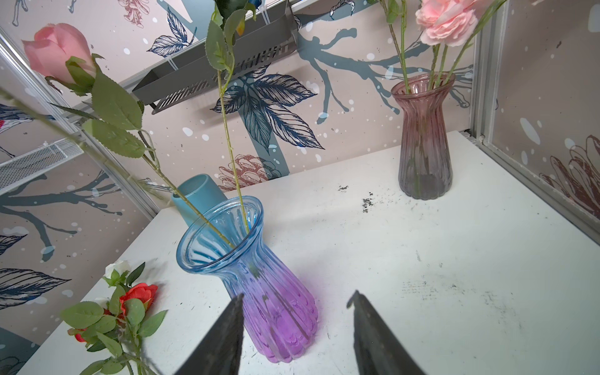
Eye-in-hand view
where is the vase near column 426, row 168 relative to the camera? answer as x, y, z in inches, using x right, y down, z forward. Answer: (9.9, -1.1, 16.4)
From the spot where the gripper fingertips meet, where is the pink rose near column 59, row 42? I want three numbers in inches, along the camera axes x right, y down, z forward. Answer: (-9.7, -7.4, 4.8)
